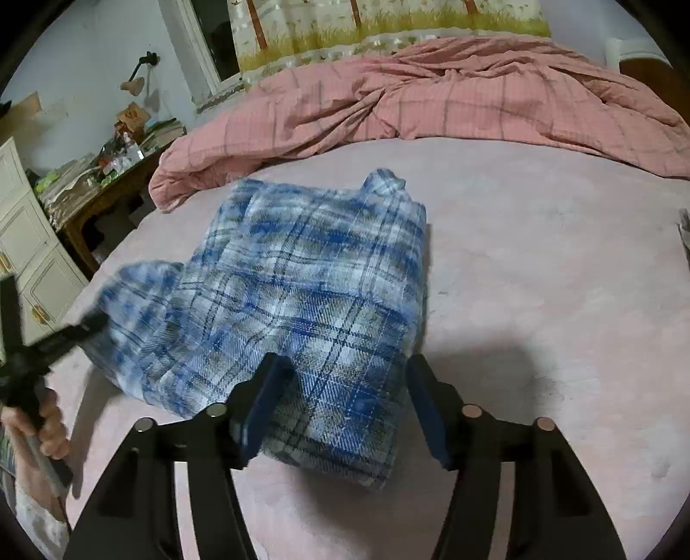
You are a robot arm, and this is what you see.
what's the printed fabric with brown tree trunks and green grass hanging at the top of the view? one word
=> curtain
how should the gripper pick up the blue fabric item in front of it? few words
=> pinch an edge, lift gently
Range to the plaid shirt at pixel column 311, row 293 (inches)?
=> 5.5
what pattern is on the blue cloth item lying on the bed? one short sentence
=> It has a plaid pattern in blue, white and dark lines.
